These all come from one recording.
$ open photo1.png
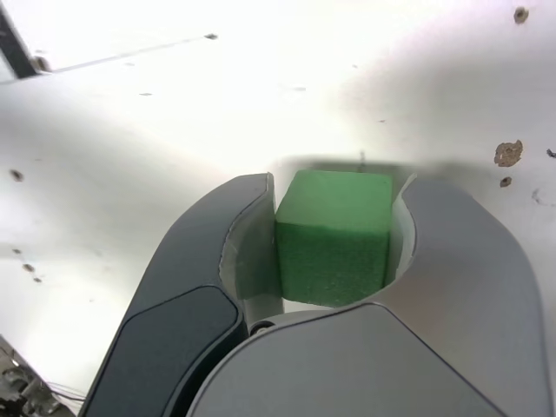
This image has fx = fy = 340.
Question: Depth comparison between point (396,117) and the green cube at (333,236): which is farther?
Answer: point (396,117)

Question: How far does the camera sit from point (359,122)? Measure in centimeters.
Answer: 16.3 centimeters

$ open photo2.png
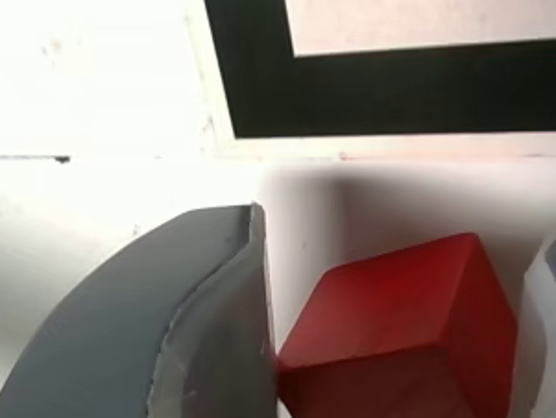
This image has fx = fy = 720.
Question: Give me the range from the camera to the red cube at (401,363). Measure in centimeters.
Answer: 12.4 centimeters

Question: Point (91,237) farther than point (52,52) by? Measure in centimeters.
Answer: 2.7 centimeters

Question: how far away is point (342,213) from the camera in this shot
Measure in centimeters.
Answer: 17.1 centimeters

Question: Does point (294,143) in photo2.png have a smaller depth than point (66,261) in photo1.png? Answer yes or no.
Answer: yes

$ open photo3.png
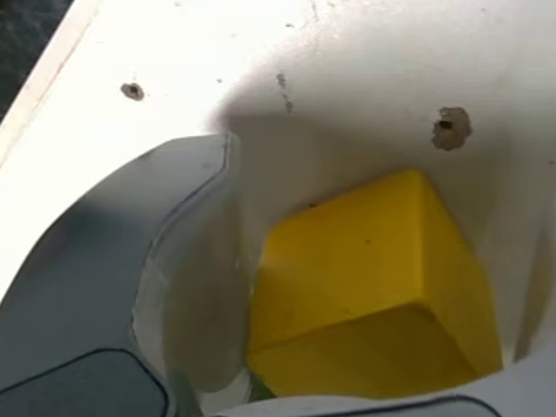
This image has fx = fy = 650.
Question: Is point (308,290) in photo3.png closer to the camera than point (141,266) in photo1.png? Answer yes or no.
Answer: yes

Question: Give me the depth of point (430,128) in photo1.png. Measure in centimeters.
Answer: 15.5 centimeters

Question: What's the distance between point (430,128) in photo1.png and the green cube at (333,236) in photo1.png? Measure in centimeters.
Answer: 7.9 centimeters

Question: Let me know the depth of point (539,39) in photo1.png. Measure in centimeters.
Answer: 12.7 centimeters

